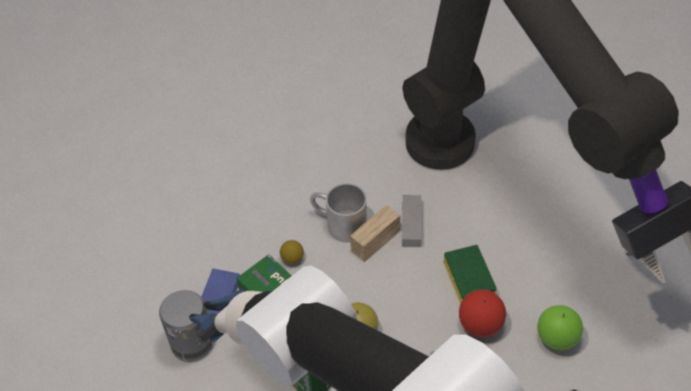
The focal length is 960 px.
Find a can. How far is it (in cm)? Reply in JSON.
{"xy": [182, 327], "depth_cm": 150.3}
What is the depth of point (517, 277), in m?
1.668
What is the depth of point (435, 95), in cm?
167.4
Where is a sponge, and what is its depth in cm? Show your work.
Pixel: (468, 271)
Edge pixels: (450, 280), (487, 265)
Span in the image = sqrt((487 - 450)^2 + (280 - 265)^2) = 40 px
Physical span ≈ 6.9 cm
Depth = focal length * physical span / span in the image = 960 * 6.9 / 40 = 165.6 cm
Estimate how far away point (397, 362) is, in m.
0.869
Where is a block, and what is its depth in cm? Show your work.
Pixel: (375, 233)
Edge pixels: (352, 253), (397, 213)
Span in the image = sqrt((397 - 352)^2 + (253 - 213)^2) = 60 px
Physical span ≈ 10.6 cm
Depth = focal length * physical span / span in the image = 960 * 10.6 / 60 = 169.6 cm
